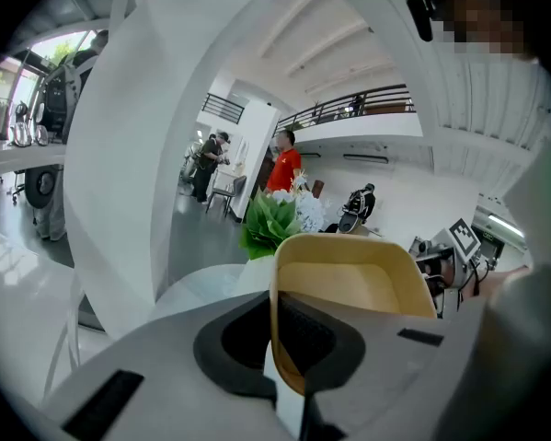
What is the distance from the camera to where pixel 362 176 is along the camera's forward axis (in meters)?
2.913

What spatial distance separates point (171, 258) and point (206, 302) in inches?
45.21

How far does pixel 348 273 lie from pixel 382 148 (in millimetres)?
3543

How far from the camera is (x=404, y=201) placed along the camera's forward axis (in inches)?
86.37

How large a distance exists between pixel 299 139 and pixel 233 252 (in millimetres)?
3364

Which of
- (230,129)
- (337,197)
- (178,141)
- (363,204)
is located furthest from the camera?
(230,129)

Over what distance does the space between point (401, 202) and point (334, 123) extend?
2.133 metres

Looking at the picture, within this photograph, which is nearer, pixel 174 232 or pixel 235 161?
pixel 174 232

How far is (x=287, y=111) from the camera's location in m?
4.587

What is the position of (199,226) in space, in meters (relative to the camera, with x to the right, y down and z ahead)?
(-1.104, 0.076, 1.871)

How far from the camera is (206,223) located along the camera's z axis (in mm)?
2026

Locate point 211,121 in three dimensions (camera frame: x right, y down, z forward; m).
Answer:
(-2.147, -3.353, 3.889)

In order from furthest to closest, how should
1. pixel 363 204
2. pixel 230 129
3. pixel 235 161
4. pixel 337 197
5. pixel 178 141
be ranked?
pixel 230 129
pixel 337 197
pixel 235 161
pixel 363 204
pixel 178 141

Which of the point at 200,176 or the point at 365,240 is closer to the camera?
the point at 365,240

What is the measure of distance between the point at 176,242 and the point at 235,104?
4.984 m

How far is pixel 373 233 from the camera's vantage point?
239.2cm

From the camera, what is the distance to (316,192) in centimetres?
282.6

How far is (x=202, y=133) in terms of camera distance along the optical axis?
3.926 metres

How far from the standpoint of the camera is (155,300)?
0.255 meters

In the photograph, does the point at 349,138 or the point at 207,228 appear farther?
the point at 349,138

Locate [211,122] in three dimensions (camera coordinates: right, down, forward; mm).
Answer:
(-2148, -3293, 3912)

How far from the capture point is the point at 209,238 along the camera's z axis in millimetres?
1693

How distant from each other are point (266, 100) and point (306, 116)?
6.335 ft
